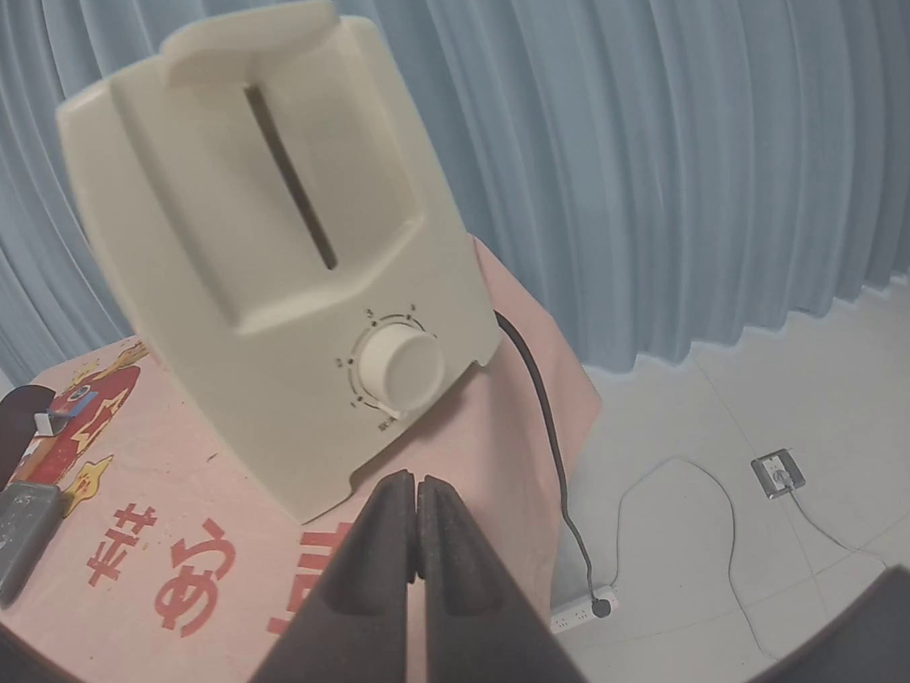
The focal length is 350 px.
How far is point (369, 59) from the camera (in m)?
0.107
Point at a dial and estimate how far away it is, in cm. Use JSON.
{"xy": [398, 369], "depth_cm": 11.2}
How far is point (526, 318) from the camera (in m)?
0.312
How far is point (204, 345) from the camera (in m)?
0.090
